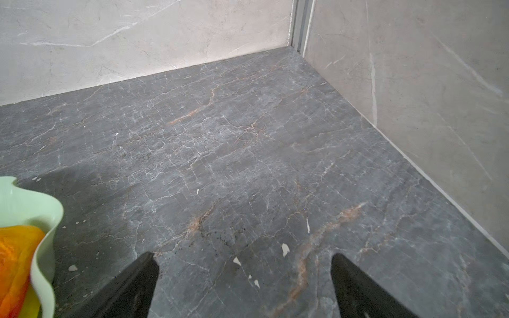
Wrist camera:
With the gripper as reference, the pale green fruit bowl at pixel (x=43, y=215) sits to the left.
